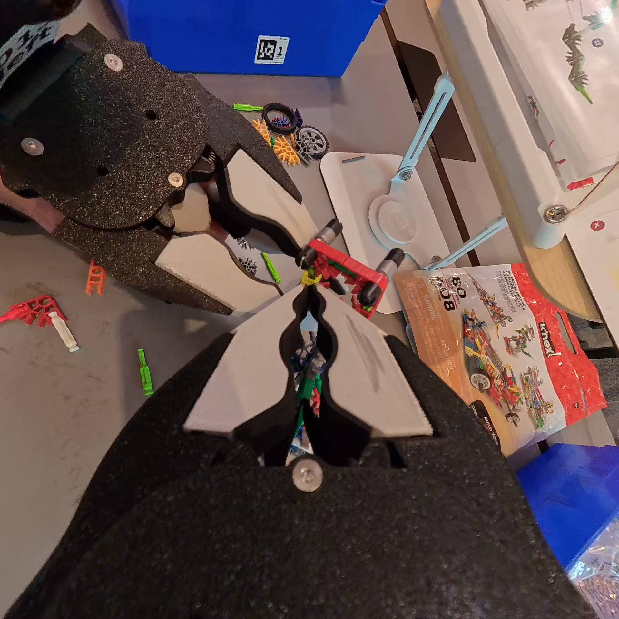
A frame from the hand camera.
[request] Can you measure the loose green rods seen at (144, 371) to the red connector seen at (36, 309)? Report lengths in m.
[reply] 0.090
[request] Distance from the table seen at (67, 418) to the toy bag seen at (502, 351)? Report lengths in m.
[reply] 0.473
[request] Which one is farther, camera-wise: the toy bag seen at (502, 351) or the loose green rods seen at (144, 371)?
[reply] toy bag
[request] Please report the distance between the lens and the spot at (422, 183). Report lengths in m.
[reply] 0.403
[request] Say which is more distant from the camera: the red connector seen at (36, 309) or the spot at (76, 63).
[reply] red connector seen at (36, 309)
[request] Which of these is closer to the viewer: the table seen at (67, 418) or the spot at (141, 99)?
[reply] spot at (141, 99)
[request] Who is nearer to the camera, the spot at (372, 219) or the spot at (285, 298)?
[reply] spot at (285, 298)
[request] Distance of the spot at (486, 11) from the lens? Report lengths in m.
[reply] 0.188
